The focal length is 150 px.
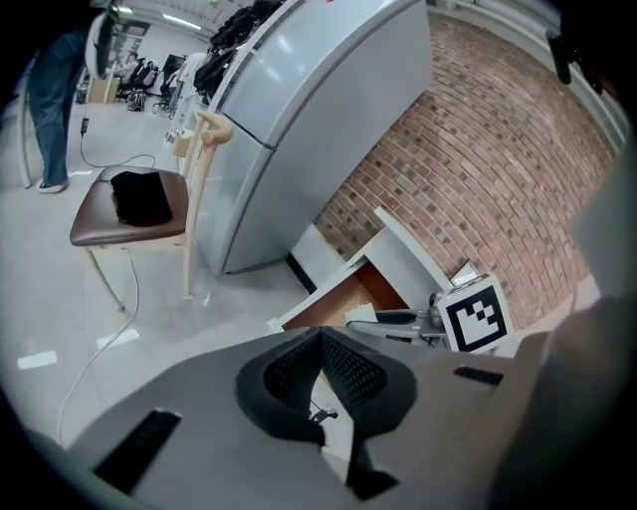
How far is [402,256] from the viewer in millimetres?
269

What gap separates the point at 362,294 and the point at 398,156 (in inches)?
28.86

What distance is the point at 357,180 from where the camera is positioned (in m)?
0.80

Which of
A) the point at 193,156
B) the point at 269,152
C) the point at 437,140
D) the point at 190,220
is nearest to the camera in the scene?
the point at 190,220

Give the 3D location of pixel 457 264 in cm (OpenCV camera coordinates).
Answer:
(68.2, 4.3, 58.8)

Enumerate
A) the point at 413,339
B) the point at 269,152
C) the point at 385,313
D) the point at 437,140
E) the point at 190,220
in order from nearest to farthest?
the point at 413,339 < the point at 385,313 < the point at 190,220 < the point at 269,152 < the point at 437,140

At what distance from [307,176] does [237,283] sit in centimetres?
64.6

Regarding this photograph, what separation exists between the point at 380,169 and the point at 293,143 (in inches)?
21.05

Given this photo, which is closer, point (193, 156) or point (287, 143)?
point (287, 143)

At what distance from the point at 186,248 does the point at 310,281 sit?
77.7cm

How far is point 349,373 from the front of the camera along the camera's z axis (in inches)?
2.92

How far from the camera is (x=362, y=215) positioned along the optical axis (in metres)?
0.82

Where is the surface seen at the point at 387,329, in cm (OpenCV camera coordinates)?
(8.6, 9.2, 16.9)

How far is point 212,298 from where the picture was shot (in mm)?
621

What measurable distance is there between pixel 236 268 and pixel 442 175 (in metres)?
1.17

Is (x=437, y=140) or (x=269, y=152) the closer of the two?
(x=269, y=152)

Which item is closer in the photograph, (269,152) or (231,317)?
(269,152)

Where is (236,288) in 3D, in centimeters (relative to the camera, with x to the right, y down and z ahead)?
(-44.0, 17.5, 73.7)

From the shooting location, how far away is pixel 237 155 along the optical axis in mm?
403

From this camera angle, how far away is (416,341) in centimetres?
14.4

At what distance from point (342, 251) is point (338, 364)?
0.86 meters

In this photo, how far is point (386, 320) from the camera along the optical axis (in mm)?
225

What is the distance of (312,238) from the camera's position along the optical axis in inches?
39.65
